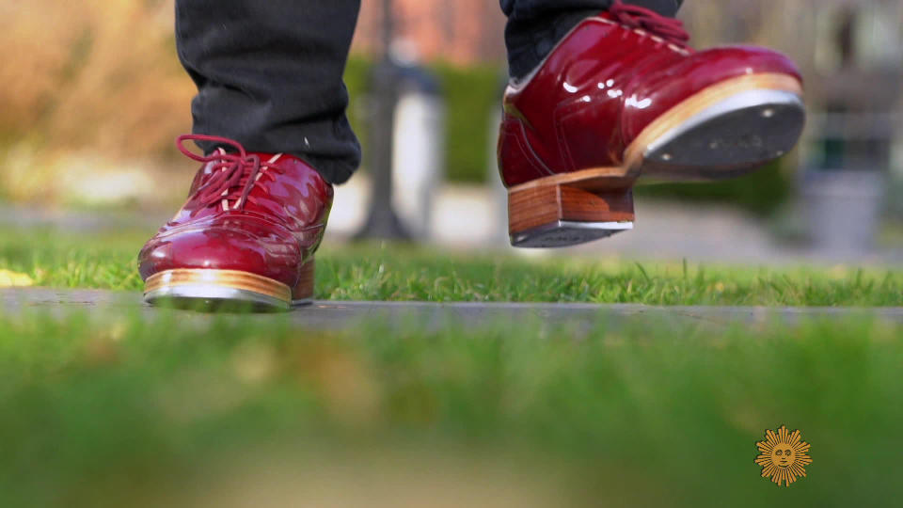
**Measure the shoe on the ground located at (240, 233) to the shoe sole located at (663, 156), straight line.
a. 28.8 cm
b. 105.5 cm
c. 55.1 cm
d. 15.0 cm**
a

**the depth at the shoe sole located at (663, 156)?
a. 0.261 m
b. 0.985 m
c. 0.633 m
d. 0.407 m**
b

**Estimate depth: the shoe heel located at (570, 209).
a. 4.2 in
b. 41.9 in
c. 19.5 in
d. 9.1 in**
b

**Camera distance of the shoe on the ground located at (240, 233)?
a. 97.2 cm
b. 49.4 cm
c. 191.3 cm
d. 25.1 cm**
a

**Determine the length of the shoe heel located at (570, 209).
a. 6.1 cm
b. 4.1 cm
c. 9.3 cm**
c

